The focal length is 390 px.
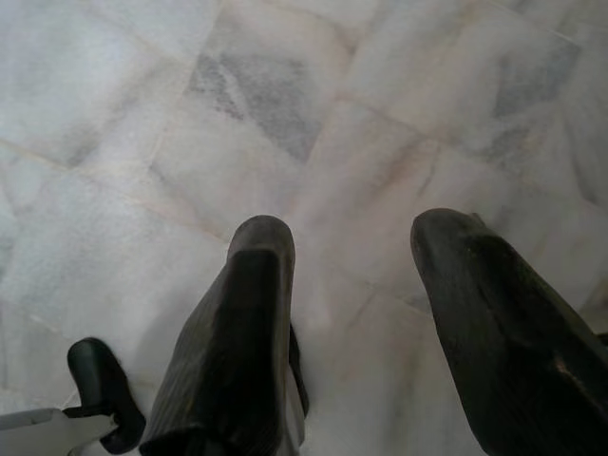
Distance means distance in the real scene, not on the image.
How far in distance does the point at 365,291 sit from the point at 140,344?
38.3cm

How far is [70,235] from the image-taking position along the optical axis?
63.9 cm

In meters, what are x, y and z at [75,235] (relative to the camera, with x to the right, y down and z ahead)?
(-0.379, 0.019, 0.639)

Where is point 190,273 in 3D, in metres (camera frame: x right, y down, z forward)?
(-0.186, 0.082, 0.639)

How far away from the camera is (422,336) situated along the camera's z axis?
64.0 centimetres

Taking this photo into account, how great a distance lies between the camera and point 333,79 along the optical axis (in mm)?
662

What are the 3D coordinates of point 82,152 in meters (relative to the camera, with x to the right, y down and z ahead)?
(-0.372, -0.121, 0.647)

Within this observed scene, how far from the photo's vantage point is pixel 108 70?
65.6cm

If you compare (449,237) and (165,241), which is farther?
(165,241)

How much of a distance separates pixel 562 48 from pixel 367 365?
2.146 feet

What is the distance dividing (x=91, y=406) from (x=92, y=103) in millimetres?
489

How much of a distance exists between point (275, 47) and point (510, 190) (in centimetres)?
47.8

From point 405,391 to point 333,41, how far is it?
60.9 centimetres

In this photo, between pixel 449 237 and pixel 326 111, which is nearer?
pixel 449 237

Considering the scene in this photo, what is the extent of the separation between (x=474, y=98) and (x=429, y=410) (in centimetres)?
54.0

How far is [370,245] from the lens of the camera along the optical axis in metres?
0.647

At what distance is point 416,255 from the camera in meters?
0.098

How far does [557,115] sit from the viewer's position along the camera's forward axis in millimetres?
671

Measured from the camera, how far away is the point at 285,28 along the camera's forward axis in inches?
26.18

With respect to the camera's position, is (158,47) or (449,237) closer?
(449,237)

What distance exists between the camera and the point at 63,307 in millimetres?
633
